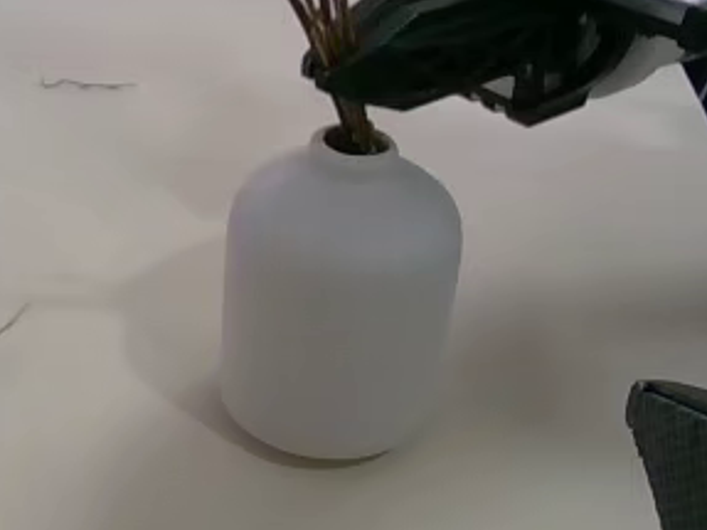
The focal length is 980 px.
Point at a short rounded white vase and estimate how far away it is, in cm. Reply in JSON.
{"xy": [343, 242], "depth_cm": 26.8}
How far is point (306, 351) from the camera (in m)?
0.28
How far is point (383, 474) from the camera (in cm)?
30.5
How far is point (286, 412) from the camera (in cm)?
29.8
